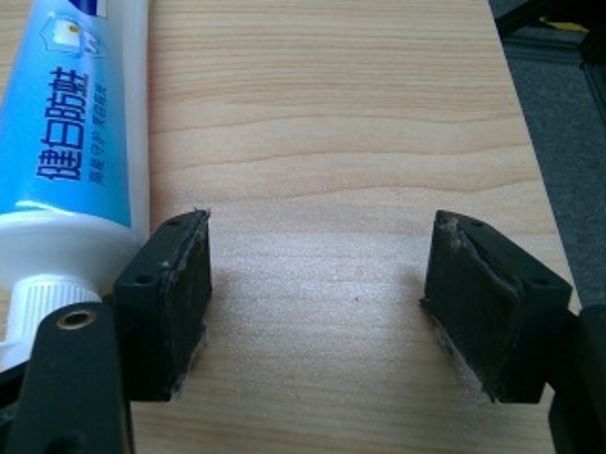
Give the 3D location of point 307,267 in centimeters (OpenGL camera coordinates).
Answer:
(0.1, -1.1, -11.3)

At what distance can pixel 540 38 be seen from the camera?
115.3cm

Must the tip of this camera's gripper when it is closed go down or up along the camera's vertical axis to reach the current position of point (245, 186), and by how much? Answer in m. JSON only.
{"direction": "up", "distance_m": 0.019}

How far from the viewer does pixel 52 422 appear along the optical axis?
0.04 meters

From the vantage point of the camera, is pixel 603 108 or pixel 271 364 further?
pixel 603 108

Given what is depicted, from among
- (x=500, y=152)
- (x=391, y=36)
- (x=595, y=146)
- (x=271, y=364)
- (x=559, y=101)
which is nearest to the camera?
(x=271, y=364)

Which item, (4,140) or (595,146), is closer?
(4,140)

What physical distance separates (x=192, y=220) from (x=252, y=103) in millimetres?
68

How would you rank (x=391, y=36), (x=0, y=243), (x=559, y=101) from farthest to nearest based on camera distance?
(x=559, y=101)
(x=391, y=36)
(x=0, y=243)

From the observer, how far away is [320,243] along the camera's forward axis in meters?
0.12

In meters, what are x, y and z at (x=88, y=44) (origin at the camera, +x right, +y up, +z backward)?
(-0.054, 0.046, -0.100)

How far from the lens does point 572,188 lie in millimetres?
929

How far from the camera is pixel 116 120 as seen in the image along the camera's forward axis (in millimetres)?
96

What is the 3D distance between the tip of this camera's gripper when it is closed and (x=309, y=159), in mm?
33

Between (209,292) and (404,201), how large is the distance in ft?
0.20

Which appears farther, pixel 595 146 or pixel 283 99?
pixel 595 146

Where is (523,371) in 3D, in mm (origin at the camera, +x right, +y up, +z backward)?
(37, -24, -70)

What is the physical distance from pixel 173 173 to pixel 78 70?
0.04m

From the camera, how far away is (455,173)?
13.0 cm

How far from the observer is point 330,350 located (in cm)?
10.3

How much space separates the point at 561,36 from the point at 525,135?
129.9 cm

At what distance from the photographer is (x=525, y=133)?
0.456ft

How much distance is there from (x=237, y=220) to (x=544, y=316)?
0.08 meters

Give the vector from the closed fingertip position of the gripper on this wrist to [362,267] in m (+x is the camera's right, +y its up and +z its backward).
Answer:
(0.012, -0.005, -0.001)

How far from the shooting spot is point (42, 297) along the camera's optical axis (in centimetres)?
7.6

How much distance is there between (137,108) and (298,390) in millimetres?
85

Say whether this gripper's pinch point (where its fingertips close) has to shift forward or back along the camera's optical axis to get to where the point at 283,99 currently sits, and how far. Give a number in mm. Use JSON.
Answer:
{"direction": "forward", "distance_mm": 30}
